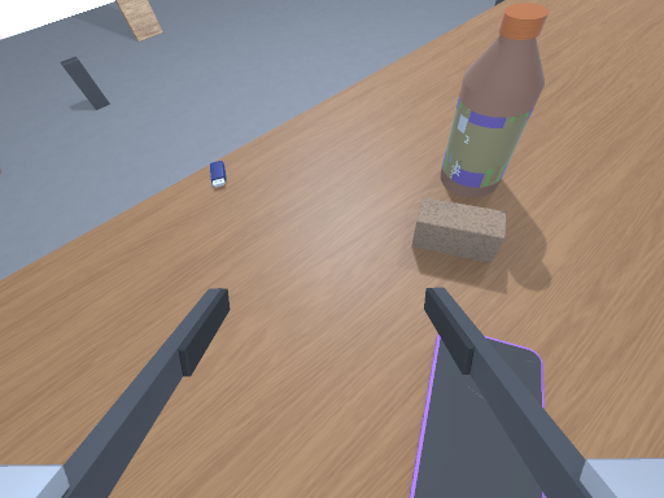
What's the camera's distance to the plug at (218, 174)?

39.3 centimetres

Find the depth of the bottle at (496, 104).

25.8 centimetres

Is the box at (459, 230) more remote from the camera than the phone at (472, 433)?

yes

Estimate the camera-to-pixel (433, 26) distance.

220.9 centimetres

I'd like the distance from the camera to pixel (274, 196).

37.4 centimetres

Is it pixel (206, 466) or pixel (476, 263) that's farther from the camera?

pixel (476, 263)

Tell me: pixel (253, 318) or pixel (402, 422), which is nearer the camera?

pixel (402, 422)

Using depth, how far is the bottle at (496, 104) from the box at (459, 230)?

10.6 centimetres

